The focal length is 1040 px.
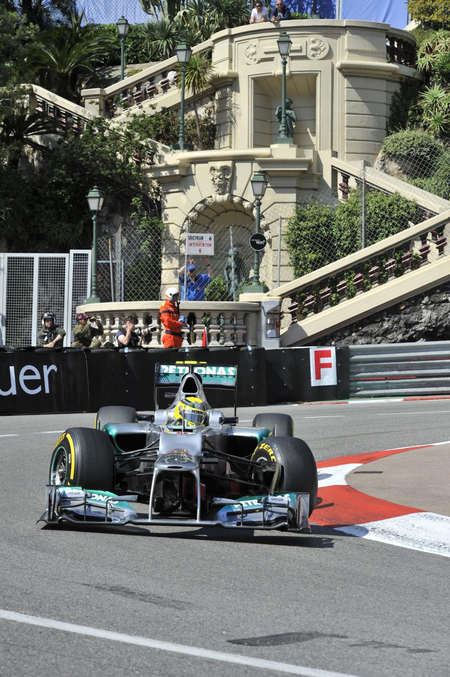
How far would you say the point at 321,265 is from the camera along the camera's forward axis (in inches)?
1072

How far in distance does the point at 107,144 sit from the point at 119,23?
29.9 feet

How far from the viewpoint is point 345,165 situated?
2873 centimetres

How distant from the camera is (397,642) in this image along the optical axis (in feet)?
15.5

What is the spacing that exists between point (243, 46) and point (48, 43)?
7636 mm

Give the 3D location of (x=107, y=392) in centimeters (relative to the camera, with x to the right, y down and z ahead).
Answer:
(-195, 90, 1731)

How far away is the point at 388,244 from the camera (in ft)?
72.0

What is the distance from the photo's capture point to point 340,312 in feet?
71.1

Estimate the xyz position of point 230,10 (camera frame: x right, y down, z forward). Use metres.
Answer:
(0.20, -11.35, 36.00)

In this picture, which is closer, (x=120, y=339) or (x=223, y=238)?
(x=120, y=339)

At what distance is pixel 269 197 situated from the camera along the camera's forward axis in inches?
1129

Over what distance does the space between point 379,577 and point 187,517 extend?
67.2 inches

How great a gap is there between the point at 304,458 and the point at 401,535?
0.88 m

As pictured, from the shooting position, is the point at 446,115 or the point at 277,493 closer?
the point at 277,493

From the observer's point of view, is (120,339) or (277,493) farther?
(120,339)

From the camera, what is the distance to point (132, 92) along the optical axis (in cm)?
3300

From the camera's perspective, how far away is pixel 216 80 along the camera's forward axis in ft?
103

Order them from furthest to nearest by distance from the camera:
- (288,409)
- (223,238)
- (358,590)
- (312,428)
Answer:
1. (223,238)
2. (288,409)
3. (312,428)
4. (358,590)

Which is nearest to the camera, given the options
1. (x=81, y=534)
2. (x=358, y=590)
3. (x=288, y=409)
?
(x=358, y=590)

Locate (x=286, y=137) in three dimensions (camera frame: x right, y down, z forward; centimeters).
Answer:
(168, -551, 2859)

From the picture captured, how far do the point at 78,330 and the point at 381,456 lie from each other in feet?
32.1

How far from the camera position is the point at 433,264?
21938 mm

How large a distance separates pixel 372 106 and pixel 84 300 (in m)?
12.9
